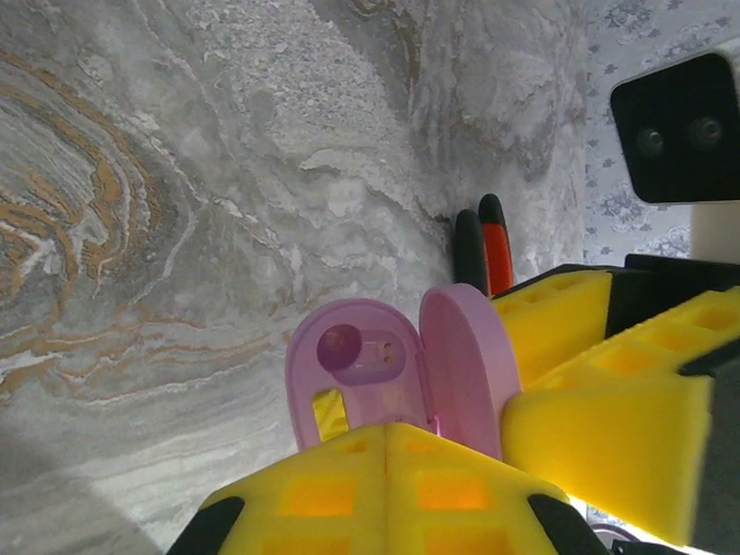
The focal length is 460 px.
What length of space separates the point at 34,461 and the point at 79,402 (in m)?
0.015

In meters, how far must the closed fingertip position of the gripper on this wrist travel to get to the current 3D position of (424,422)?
0.031

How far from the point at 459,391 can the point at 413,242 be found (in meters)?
0.127

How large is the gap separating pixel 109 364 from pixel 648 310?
164mm

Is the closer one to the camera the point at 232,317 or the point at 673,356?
the point at 673,356

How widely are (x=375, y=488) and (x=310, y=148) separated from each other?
0.425ft

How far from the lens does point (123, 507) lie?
119mm

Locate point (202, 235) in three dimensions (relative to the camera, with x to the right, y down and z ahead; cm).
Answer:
(-5.1, -1.3, 13.3)

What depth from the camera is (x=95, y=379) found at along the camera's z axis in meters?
0.111

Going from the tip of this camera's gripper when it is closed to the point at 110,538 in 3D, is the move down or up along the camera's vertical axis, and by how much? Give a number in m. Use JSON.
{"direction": "down", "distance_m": 0.033}

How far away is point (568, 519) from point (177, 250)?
0.370 feet

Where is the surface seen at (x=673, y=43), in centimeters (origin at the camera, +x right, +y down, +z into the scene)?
(34.2, -27.0, 51.5)

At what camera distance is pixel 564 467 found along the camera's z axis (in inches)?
3.70

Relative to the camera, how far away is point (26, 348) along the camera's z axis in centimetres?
9.9

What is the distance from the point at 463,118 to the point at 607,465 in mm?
219

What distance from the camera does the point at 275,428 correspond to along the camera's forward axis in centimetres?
16.2

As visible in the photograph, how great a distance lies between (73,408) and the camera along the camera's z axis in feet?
0.353

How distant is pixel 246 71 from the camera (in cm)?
14.1

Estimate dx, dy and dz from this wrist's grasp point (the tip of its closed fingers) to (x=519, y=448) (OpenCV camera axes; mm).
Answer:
(30, 2, 5)

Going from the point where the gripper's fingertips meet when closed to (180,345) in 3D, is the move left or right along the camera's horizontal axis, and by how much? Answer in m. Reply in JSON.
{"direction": "left", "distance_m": 0.057}

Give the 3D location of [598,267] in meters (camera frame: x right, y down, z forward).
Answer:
(0.077, -0.004, 0.155)

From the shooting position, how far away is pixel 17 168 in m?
0.096

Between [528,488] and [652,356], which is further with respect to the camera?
[652,356]

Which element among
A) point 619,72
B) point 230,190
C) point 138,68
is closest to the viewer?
point 138,68

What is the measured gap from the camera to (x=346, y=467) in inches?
2.82

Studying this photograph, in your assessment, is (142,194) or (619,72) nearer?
(142,194)

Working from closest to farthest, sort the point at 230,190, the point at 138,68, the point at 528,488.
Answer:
the point at 528,488, the point at 138,68, the point at 230,190
